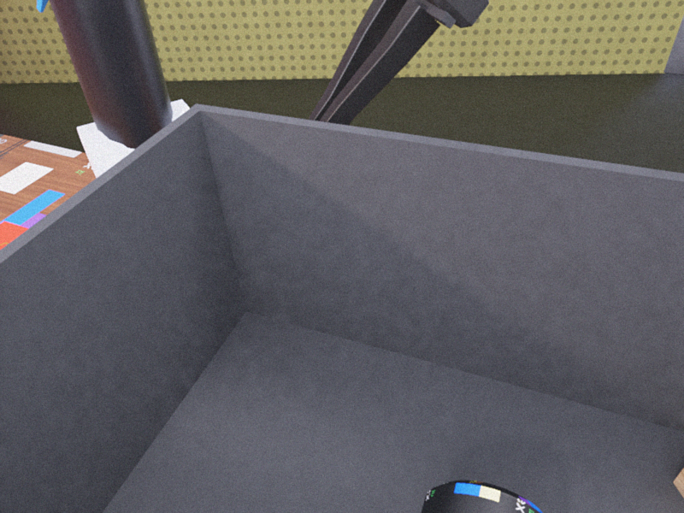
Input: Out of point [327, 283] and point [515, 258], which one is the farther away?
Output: Point [327, 283]
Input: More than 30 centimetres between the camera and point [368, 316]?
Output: Yep
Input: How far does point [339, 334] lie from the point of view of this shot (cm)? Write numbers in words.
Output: Fifty centimetres
